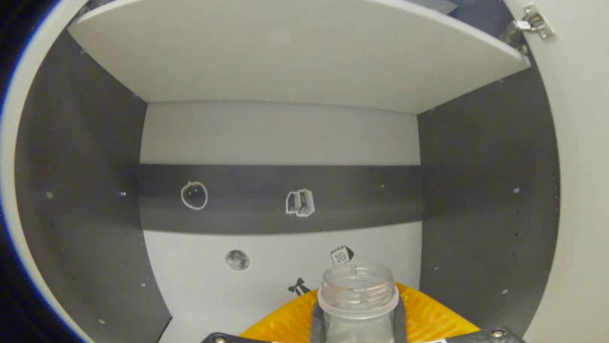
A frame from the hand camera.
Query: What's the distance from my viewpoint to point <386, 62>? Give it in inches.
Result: 9.1 in
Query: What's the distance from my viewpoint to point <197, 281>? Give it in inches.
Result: 13.9 in
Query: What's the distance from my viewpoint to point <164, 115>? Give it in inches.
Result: 13.8 in
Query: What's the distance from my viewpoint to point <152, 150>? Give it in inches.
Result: 13.7 in
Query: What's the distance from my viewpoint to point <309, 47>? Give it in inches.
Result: 8.3 in
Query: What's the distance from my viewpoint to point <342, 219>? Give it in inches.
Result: 15.2 in
